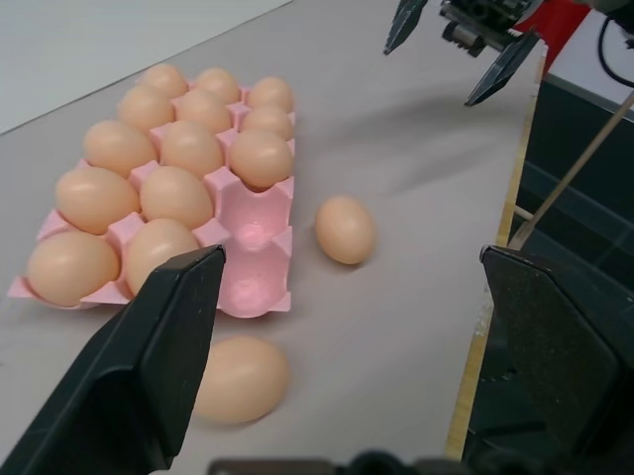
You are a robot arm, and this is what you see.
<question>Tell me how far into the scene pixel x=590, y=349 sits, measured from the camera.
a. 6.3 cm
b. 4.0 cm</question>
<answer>a</answer>
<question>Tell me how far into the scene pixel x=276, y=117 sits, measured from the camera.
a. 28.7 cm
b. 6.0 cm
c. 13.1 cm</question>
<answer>a</answer>
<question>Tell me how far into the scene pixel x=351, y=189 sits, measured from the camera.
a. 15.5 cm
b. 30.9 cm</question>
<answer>b</answer>
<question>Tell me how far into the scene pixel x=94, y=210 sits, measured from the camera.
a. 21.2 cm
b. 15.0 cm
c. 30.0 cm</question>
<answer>a</answer>
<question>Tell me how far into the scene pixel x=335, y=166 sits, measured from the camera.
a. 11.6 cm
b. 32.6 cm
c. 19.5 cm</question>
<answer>b</answer>
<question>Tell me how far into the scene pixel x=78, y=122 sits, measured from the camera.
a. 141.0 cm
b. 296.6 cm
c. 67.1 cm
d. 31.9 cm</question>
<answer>d</answer>
